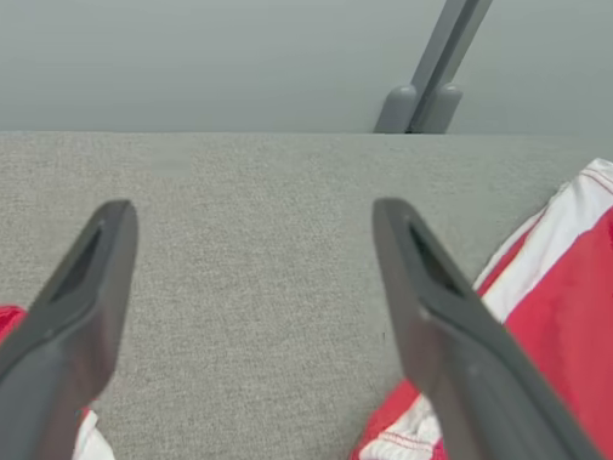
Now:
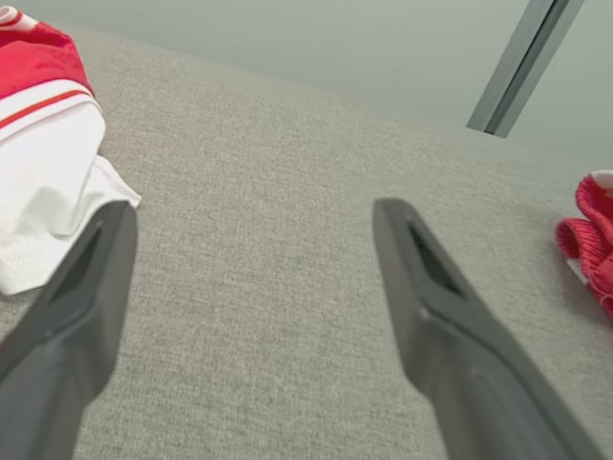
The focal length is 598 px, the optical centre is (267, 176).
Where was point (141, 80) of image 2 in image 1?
hidden
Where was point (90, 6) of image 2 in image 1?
out of view
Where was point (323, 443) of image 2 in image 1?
out of view
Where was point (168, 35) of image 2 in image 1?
[67, 55]
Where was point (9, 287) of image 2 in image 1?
out of view
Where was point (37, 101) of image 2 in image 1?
out of view
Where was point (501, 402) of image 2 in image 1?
on the gripper
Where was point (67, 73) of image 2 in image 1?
hidden
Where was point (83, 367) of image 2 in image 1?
on the gripper
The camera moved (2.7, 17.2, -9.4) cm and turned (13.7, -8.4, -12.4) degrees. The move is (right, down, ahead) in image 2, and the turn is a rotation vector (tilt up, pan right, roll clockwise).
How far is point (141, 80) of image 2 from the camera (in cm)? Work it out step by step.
In image 1: hidden, so can't triangulate
Estimated depth ≈ 40.4 cm
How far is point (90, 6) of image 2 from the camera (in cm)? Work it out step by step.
In image 1: out of view, so can't triangulate
Estimated depth ≈ 73.0 cm
